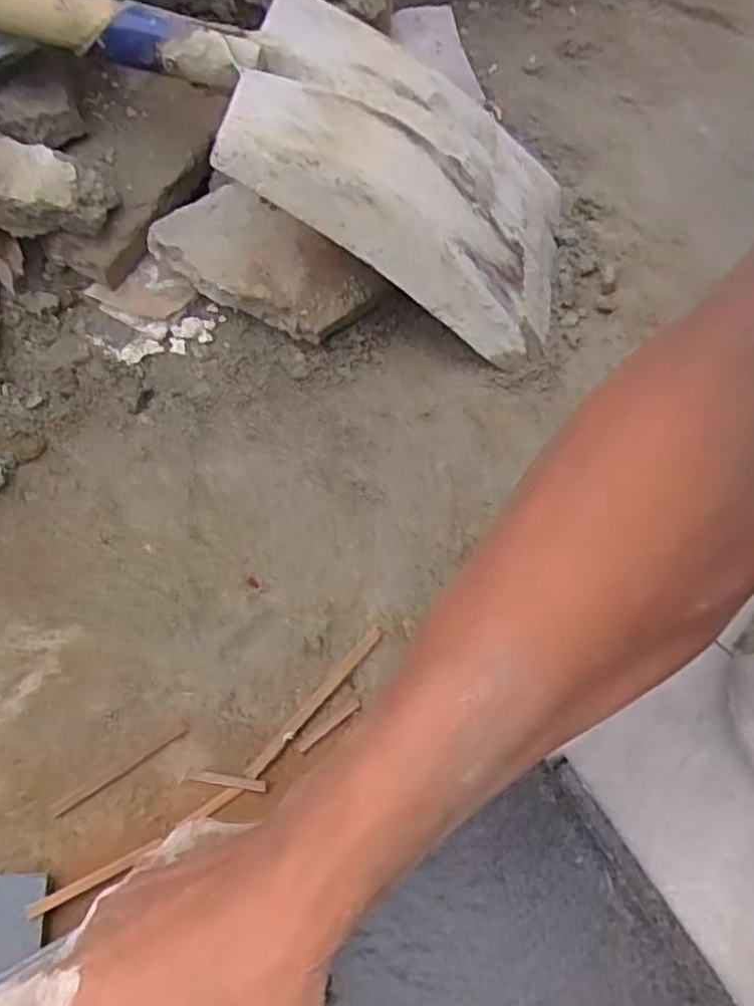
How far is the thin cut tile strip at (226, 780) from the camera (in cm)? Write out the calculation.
Edge pixels: (186, 775), (267, 787)
Actual size ≈ 5.3 cm
Size in the image = sqrt((267 - 186)^2 + (787 - 775)^2) = 82 px
Focal length ≈ 700 px
Depth = focal length * actual size / size in the image = 700 * 5.3 / 82 = 45.2 cm
